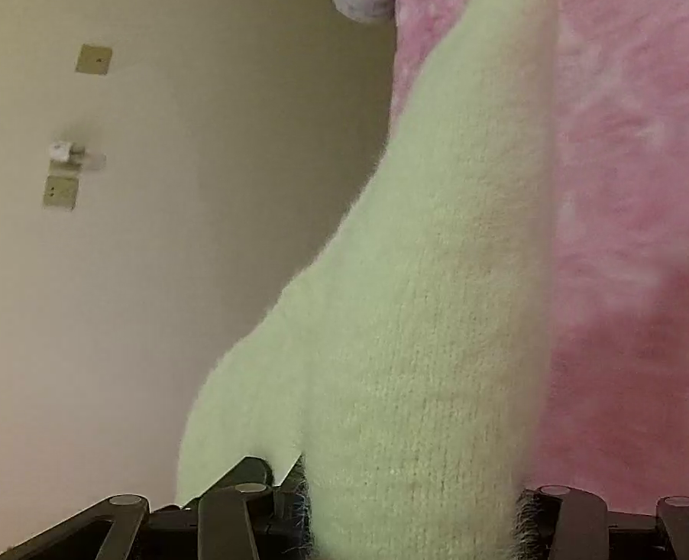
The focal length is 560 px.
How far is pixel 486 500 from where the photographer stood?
0.088 m

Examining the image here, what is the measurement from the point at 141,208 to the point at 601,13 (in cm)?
109.9

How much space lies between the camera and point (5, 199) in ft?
3.634

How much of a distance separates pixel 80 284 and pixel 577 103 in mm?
1101

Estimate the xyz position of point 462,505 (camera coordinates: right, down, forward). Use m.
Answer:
(0.019, 0.037, 0.087)

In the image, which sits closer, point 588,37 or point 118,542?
point 118,542

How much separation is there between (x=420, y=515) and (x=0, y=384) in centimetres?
127.7

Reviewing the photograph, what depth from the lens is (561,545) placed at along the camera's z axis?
0.071 meters

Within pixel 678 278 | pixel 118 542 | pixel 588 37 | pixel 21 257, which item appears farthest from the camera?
pixel 21 257

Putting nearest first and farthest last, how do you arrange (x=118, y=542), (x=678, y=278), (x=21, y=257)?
1. (x=118, y=542)
2. (x=678, y=278)
3. (x=21, y=257)

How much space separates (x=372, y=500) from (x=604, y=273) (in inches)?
13.07

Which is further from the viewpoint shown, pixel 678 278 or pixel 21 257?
pixel 21 257

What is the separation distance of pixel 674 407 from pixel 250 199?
1.195 meters

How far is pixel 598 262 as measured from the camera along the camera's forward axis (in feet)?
1.228

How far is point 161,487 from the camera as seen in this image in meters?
1.206

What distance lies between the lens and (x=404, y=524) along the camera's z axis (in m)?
0.087

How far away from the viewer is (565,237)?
411mm

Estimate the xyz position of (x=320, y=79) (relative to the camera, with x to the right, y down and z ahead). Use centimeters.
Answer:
(-7.2, -55.5, 149.6)

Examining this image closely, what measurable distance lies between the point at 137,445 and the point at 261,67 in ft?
3.270

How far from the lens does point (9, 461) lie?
3.498 ft

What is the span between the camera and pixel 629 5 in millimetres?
358

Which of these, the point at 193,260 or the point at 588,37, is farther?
the point at 193,260

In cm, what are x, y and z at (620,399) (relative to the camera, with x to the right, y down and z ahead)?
(18.4, 7.9, 33.9)
